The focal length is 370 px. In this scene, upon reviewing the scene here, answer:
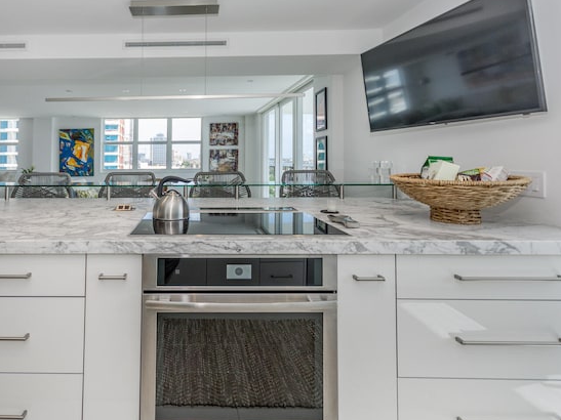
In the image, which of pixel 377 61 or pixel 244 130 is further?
pixel 244 130

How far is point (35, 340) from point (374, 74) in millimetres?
2639

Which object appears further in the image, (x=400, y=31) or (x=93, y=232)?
(x=400, y=31)

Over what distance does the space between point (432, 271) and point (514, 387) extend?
1.27ft

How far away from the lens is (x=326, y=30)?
3.53 m

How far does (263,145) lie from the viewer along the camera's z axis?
8402 millimetres

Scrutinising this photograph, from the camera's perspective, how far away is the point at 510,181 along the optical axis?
1266 millimetres

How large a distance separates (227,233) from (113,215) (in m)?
0.64

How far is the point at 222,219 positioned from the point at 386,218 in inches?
26.2

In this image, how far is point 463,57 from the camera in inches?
74.8

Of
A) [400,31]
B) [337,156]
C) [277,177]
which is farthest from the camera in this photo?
[277,177]

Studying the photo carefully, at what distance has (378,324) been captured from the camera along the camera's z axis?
3.46ft

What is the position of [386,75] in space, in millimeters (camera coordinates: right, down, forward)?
(741, -952, 2640)

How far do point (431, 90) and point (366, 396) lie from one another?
1785 mm

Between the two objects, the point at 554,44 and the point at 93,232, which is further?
the point at 554,44

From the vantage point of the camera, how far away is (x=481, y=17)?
68.9 inches

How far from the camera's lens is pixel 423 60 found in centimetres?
222

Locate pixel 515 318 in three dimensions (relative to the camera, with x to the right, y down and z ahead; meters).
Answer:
(0.65, 0.30, 1.06)

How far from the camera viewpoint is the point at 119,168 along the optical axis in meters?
9.66

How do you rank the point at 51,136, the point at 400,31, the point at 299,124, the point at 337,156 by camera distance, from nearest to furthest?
the point at 400,31 → the point at 337,156 → the point at 299,124 → the point at 51,136

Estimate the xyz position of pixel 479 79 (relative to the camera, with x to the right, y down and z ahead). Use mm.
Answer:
(949, -626, 1815)

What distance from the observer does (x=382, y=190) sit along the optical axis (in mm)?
2630

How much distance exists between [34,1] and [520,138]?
3446mm
